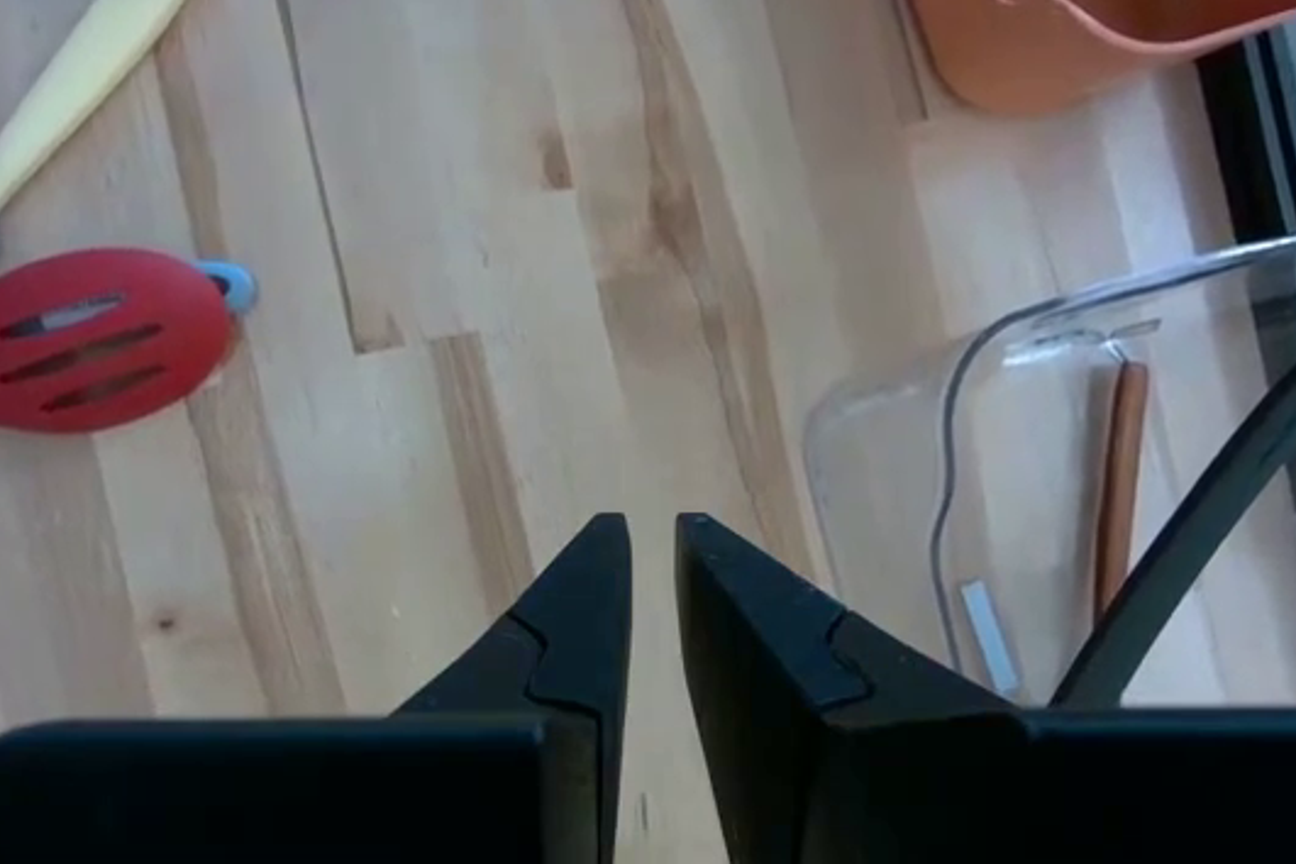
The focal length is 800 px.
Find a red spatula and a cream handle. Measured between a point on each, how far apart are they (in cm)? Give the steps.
Red spatula: pixel (84, 342), depth ≈ 23.9 cm
Cream handle: pixel (120, 25), depth ≈ 25.6 cm
Gap across the image ≈ 10.4 cm
Depth gap = 25.6 - 23.9 = 1.7 cm
Straight-line distance = √(gap across the image² + depth gap²) = √(10.4² + 1.7²) = 10.5 cm
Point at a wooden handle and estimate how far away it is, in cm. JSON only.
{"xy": [1128, 403], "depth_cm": 30.9}
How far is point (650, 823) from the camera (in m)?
0.282
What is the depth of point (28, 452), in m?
0.256
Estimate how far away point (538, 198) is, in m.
0.285
